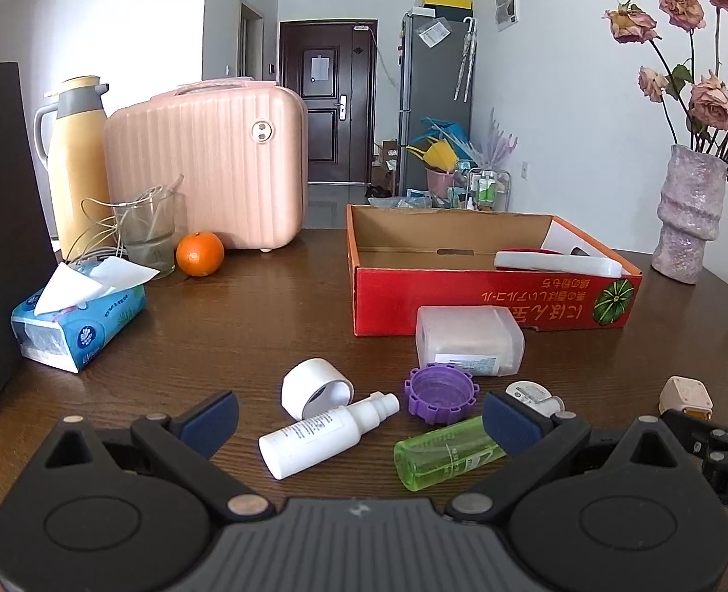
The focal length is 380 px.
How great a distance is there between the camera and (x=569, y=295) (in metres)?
0.348

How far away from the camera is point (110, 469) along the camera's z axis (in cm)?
6.1

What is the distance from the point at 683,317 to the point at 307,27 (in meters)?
4.776

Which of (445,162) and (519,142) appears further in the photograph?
(445,162)

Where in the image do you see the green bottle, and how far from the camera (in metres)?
[446, 452], 0.203 metres

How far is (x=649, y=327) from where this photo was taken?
38.3 cm

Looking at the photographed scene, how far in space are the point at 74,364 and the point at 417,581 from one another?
35.5 cm

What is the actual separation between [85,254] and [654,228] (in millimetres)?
1313

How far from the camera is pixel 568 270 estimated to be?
0.329 meters

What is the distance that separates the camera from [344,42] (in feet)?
12.617

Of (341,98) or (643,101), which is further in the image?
(341,98)

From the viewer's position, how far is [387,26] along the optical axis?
12.184 ft

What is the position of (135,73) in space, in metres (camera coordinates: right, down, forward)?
(-1.671, -1.636, 2.095)

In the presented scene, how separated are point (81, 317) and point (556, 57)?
5.993 ft

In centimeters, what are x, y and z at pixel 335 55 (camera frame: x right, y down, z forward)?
(-33.4, -286.0, 392.1)

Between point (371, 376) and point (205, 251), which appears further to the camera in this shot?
point (205, 251)

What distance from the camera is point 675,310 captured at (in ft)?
1.389

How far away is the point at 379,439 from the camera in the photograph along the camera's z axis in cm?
24.7
